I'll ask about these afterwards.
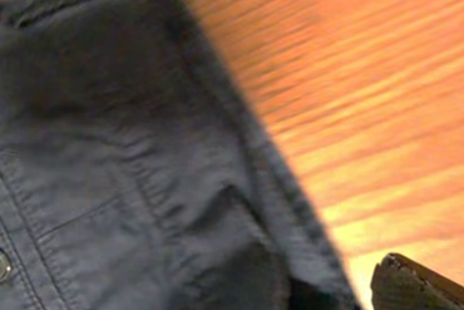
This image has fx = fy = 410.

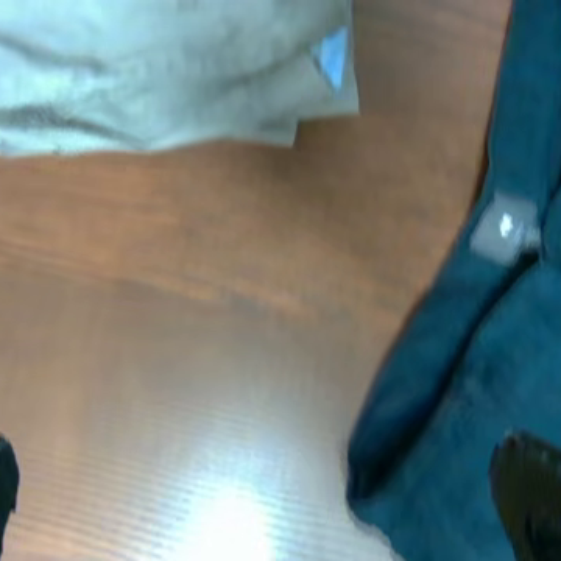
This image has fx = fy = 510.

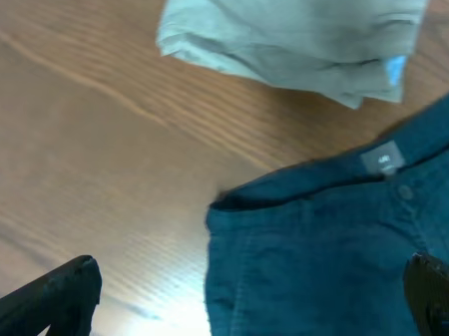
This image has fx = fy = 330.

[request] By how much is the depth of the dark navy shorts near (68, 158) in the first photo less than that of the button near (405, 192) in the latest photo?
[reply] 0.14 metres
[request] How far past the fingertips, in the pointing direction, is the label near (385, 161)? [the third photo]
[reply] 0.25 metres
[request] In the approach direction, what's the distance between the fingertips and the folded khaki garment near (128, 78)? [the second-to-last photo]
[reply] 0.28 metres
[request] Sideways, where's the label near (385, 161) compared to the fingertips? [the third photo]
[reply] 0.15 metres to the right
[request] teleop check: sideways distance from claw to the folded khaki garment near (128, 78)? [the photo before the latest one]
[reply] 0.08 metres to the left
